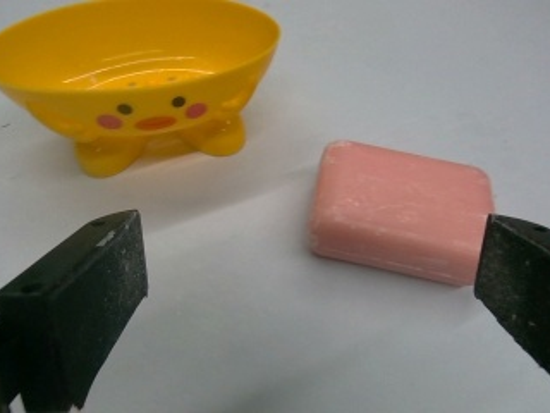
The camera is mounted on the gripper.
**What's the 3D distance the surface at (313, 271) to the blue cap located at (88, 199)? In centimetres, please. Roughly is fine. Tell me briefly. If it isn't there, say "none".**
none

**Please tell me the depth of the surface at (97, 73) as seen from the camera. In centimetres, please. Roughly is fine. Tell me briefly.**
19 cm or so.

**Find the pink soap. Give the pixel, then the depth in centimetres. If it isn't there, say "none".**
(399, 210), 15 cm

